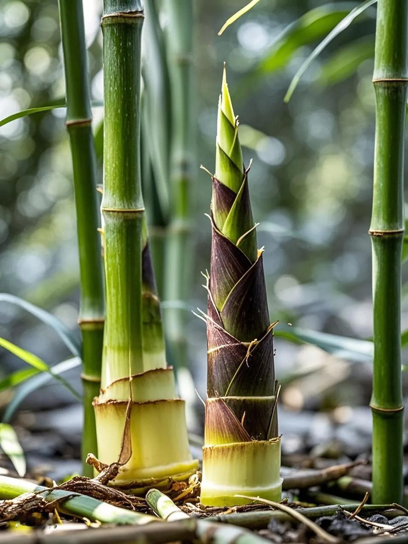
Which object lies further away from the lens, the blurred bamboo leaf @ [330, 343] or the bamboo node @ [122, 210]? the blurred bamboo leaf
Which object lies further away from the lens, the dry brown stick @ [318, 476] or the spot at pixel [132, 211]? the dry brown stick @ [318, 476]
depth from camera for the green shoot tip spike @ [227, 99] 668 mm
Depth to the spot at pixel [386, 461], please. 750 mm
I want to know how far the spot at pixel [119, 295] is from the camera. 697 mm
